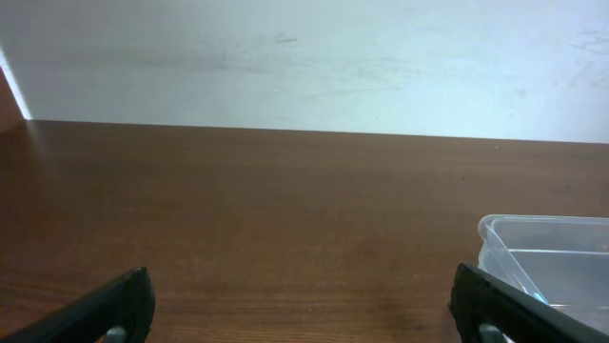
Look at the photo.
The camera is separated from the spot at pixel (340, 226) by 38.1 centimeters.
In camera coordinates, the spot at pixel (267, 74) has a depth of 58.1 centimeters.
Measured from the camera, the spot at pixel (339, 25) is 54.0 centimeters away.
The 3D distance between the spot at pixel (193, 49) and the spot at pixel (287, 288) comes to 46.0 centimeters.
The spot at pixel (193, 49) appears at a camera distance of 55.5 centimeters.
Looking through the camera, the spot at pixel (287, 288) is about 29.9 centimeters away.
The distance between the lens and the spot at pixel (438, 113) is 61.6 centimeters.
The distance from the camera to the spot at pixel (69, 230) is 35.5 centimeters.
